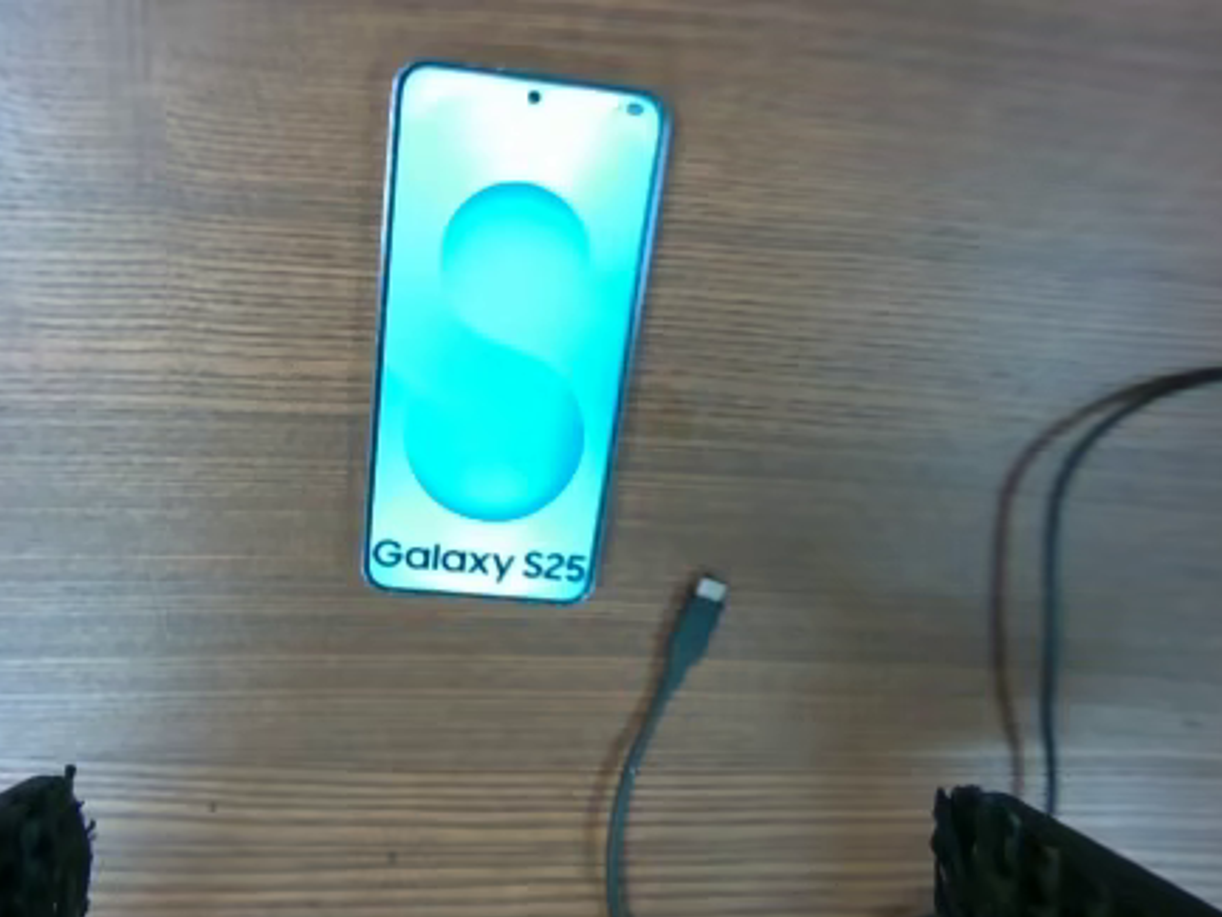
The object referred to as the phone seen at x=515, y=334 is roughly 14.3 cm long.
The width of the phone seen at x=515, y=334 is 6.9 cm.
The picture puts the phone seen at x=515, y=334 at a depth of 25.1 cm.
